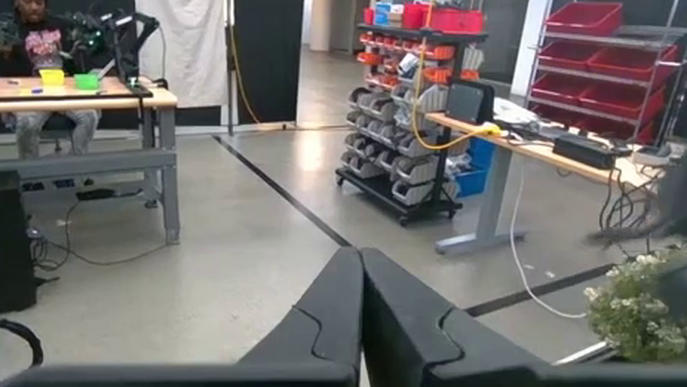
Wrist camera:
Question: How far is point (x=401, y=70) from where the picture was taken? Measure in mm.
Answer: Approximately 3043 mm

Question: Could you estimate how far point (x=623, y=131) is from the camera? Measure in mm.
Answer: Approximately 4680 mm

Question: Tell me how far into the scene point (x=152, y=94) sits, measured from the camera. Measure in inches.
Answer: Approximately 96.4 in

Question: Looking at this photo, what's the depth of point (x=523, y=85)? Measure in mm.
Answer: Approximately 5662 mm

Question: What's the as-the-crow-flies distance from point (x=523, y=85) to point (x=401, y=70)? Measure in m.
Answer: Approximately 3.166 m

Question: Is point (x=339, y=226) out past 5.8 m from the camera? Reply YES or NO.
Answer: NO

